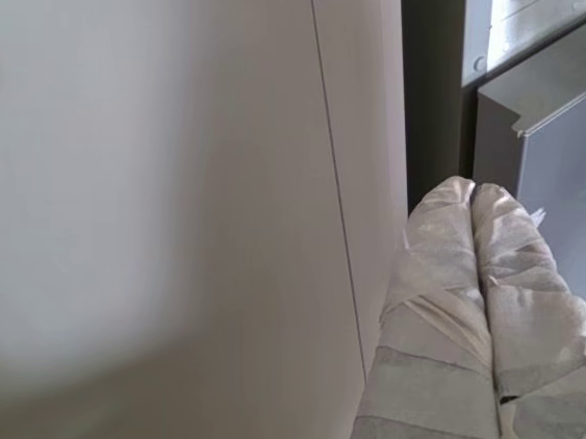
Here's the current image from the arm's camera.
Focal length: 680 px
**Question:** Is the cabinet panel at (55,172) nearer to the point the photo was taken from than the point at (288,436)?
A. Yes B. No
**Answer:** A

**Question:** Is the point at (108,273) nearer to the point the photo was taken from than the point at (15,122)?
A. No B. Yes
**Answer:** A

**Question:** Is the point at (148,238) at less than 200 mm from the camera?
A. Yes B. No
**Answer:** B

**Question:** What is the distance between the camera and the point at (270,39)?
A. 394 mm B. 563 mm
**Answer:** A

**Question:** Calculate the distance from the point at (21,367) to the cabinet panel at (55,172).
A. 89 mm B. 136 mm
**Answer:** B

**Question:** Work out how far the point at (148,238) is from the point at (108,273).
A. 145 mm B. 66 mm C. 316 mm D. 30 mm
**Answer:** D

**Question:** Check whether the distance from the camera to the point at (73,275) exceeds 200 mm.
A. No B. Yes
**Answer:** B

